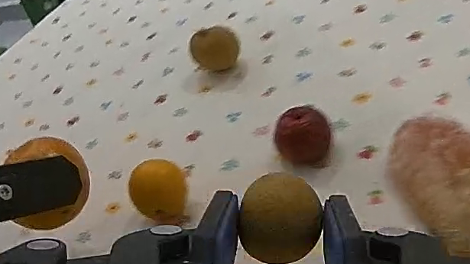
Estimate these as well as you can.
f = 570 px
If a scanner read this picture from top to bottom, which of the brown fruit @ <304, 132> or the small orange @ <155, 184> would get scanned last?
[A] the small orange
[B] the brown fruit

A

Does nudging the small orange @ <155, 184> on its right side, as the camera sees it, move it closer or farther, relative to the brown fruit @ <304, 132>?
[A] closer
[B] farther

B

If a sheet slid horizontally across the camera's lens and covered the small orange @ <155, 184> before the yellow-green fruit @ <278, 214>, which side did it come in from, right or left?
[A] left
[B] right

A

